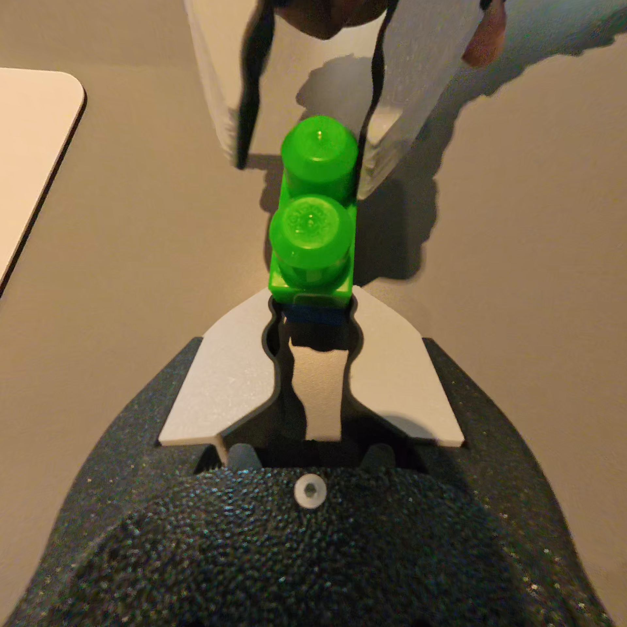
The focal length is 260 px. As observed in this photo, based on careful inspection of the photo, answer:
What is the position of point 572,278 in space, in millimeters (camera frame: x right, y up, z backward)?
(149, 20, -152)

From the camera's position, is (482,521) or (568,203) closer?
(482,521)

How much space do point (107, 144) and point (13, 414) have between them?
18.3 cm

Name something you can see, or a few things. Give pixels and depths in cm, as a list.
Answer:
- table (152,237): 16.9 cm
- green block (313,217): 8.1 cm

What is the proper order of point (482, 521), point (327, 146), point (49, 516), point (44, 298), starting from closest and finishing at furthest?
1. point (482, 521)
2. point (327, 146)
3. point (49, 516)
4. point (44, 298)

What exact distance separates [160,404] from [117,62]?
28.7cm

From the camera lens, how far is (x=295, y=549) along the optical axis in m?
0.042

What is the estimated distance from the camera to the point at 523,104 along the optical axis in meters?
0.184

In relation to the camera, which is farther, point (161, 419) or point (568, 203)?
point (568, 203)

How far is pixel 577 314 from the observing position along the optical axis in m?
0.147

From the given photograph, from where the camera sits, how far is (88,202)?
0.177 meters

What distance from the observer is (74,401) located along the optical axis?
0.145m

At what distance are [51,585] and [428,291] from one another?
166 mm

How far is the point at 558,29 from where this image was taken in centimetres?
20.0

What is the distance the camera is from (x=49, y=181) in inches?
7.19

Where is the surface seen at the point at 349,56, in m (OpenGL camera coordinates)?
(0.027, 0.197, -0.201)

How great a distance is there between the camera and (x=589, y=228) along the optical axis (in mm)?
159

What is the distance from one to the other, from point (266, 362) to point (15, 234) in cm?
20.7
